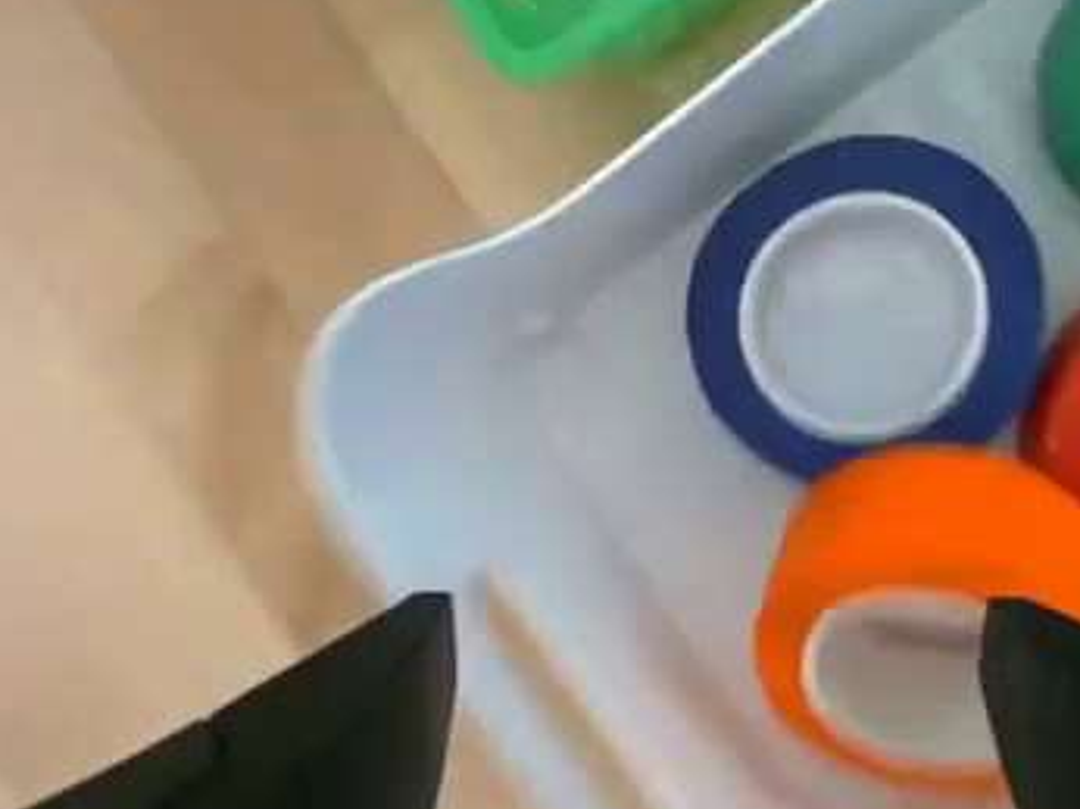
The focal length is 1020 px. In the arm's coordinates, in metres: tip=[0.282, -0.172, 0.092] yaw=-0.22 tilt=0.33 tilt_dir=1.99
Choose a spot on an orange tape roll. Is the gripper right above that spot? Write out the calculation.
Orange tape roll: pixel (931, 532)
Going straight down, the gripper lands at: (773, 539)
Error right in the picture ~ 0.025 m
Error up in the picture ~ 0.004 m
Picture right, in the arm's axes = (cos(yaw), sin(yaw)) = (cos(-0.22), sin(-0.22)) = (0.976, -0.218)
Picture up, in the arm's axes = (-sin(yaw), cos(yaw)) = (0.218, 0.976)
Move = error right * picture right + error up * picture up = 0.025 * (0.976, -0.218) + 0.004 * (0.218, 0.976) = (0.025, -0.002) m
New position = tip + move = (0.282, -0.172) + (0.025, -0.002) = (0.307, -0.174) m
Distance to move = sqrt(0.025**2 + (-0.002)**2) = 0.025 m
Lined up (within 0.02 m)? 0.025 >= 0.02, so no
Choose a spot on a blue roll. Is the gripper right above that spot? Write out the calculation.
Blue roll: pixel (897, 173)
Going straight down, the gripper lands at: (773, 539)
Error right in the picture ~ 0.020 m
Error up in the picture ~ 0.062 m
Picture right, in the arm's axes = (cos(yaw), sin(yaw)) = (cos(-0.22), sin(-0.22)) = (0.976, -0.218)
Picture up, in the arm's axes = (-sin(yaw), cos(yaw)) = (0.218, 0.976)
Move = error right * picture right + error up * picture up = 0.020 * (0.976, -0.218) + 0.062 * (0.218, 0.976) = (0.033, 0.056) m
New position = tip + move = (0.282, -0.172) + (0.033, 0.056) = (0.315, -0.116) m
Distance to move = sqrt(0.033**2 + 0.056**2) = 0.065 m
Lined up (within 0.02 m)? 0.065 >= 0.02, so no
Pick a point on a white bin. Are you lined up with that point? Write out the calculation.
White bin: pixel (522, 457)
Going straight down, the gripper lands at: (773, 539)
Error right in the picture ~ -0.057 m
Error up in the picture ~ 0.010 m
Picture right, in the arm's axes = (cos(yaw), sin(yaw)) = (cos(-0.22), sin(-0.22)) = (0.976, -0.218)
Picture up, in the arm's axes = (-sin(yaw), cos(yaw)) = (0.218, 0.976)
Move = error right * picture right + error up * picture up = -0.057 * (0.976, -0.218) + 0.010 * (0.218, 0.976) = (-0.053, 0.022) m
New position = tip + move = (0.282, -0.172) + (-0.053, 0.022) = (0.229, -0.150) m
Distance to move = sqrt((-0.053)**2 + 0.022**2) = 0.057 m
Lined up (within 0.02 m)? 0.057 >= 0.02, so no
